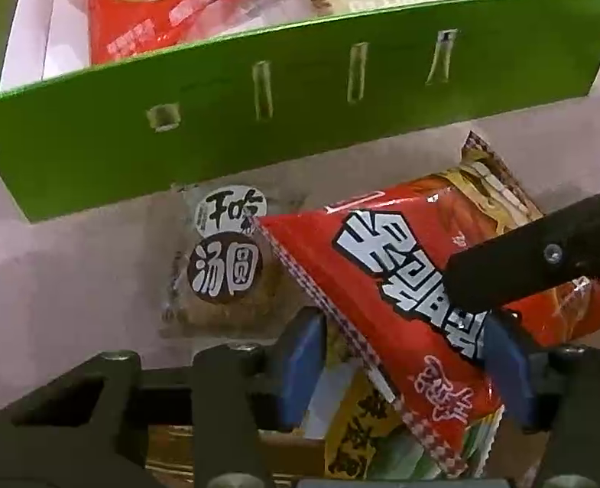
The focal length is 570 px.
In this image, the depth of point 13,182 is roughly 0.208 m.
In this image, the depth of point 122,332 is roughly 0.205 m.
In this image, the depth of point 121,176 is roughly 0.223 m.
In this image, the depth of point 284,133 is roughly 0.229 m.
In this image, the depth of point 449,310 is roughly 0.156 m.
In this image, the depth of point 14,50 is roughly 0.234 m.
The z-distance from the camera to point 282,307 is 0.191 m.
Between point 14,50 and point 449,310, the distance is 0.220 m.
